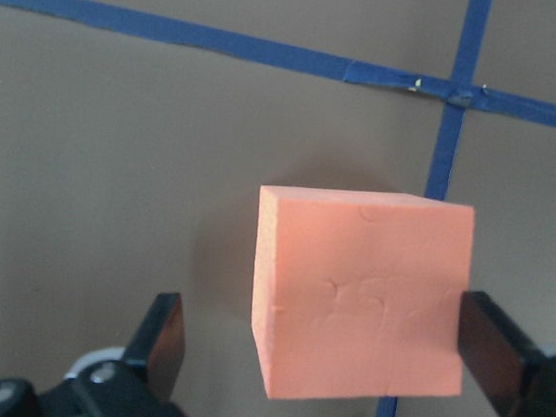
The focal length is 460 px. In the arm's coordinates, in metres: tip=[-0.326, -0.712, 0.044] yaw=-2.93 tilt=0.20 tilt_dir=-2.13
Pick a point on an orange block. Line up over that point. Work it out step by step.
Orange block: at (361, 271)
Spot straight below the gripper: (319, 305)
Error right in the picture ~ 0.009 m
Error up in the picture ~ 0.017 m
Picture right, in the arm's axes = (cos(yaw), sin(yaw)) = (cos(-2.93), sin(-2.93)) = (-0.978, -0.210)
Picture up, in the arm's axes = (-sin(yaw), cos(yaw)) = (0.210, -0.978)
Move = error right * picture right + error up * picture up = 0.009 * (-0.978, -0.210) + 0.017 * (0.210, -0.978) = (-0.005, -0.019) m
Target = tip + move = (-0.326, -0.712) + (-0.005, -0.019) = (-0.331, -0.731) m
Distance to move = sqrt((-0.005)**2 + (-0.019)**2) = 0.01965 m
Lined up to begin with (within 0.02 m)? 0.01965 < 0.02, so yes
